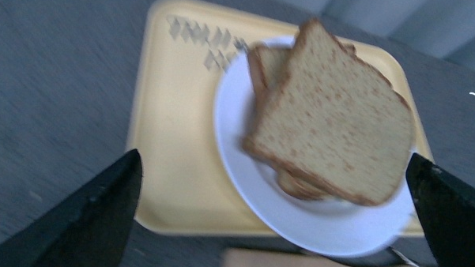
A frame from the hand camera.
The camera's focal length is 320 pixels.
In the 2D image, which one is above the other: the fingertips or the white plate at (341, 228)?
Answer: the fingertips
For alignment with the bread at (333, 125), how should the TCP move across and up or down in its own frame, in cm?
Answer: right 6.0 cm and down 6.7 cm
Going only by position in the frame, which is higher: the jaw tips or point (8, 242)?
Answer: the jaw tips
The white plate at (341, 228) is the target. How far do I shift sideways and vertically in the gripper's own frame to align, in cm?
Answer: right 6.8 cm and down 14.3 cm
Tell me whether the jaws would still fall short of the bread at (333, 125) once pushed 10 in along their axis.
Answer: no
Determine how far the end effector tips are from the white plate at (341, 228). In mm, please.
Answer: 182 mm
